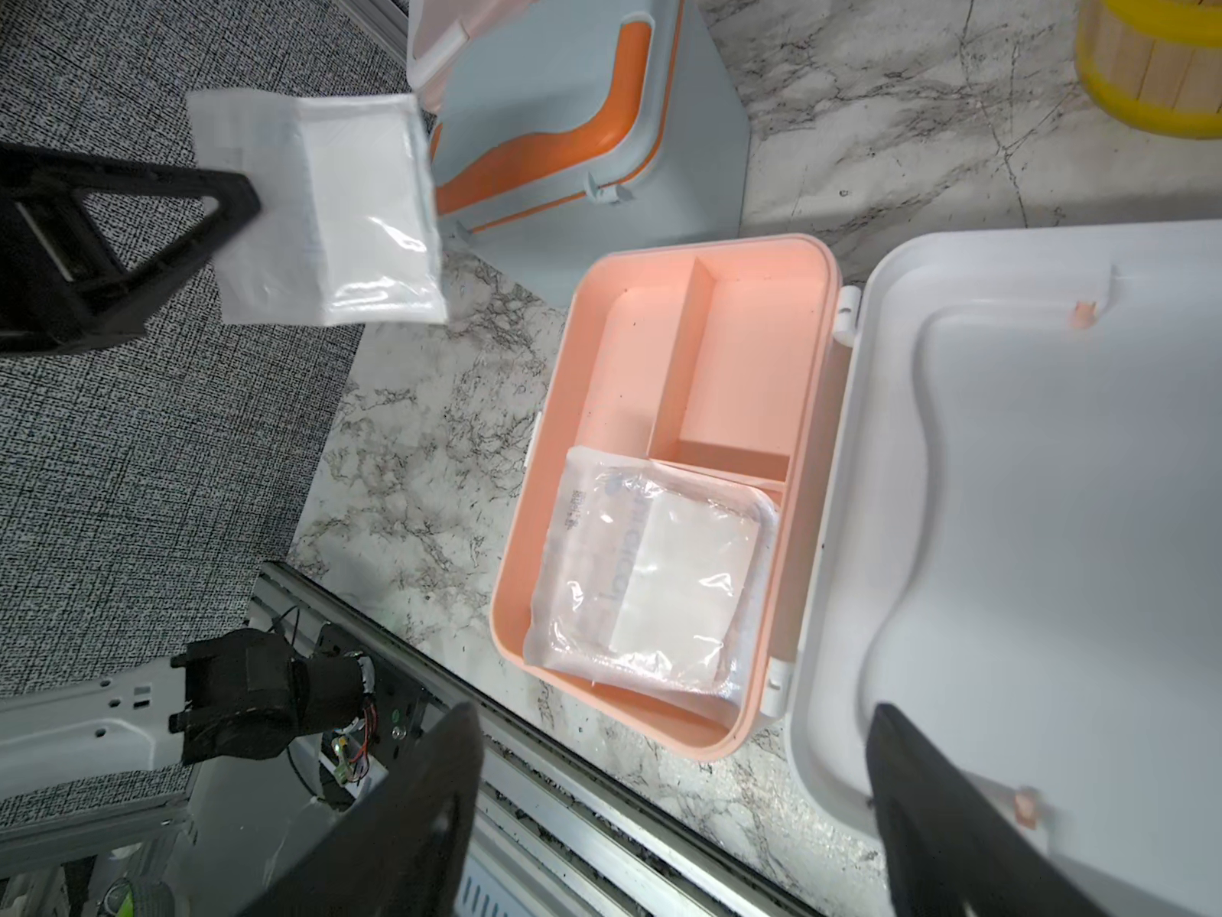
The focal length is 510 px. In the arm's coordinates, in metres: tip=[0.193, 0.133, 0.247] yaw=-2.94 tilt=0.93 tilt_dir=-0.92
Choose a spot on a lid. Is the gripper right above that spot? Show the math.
Lid: at (548, 131)
Going straight down, the gripper lands at: (846, 688)
Gap right in the image ≈ -0.145 m
Gap up in the image ≈ 0.303 m
Image right, in the arm's axes = (cos(yaw), sin(yaw)) = (cos(-2.94), sin(-2.94)) = (-0.980, -0.200)
Image up, in the arm's axes = (-sin(yaw), cos(yaw)) = (0.200, -0.980)
Move = gap right · image right + gap up · image up = -0.145 · (-0.980, -0.200) + 0.303 · (0.200, -0.980) = (0.203, -0.268) m
Target = tip + move = (0.193, 0.133) + (0.203, -0.268) = (0.396, -0.135) m
Length of the move = √(0.203² + (-0.268)²) = 0.336 m
Lined up (within 0.02 m)? 0.336 ≥ 0.02, so no
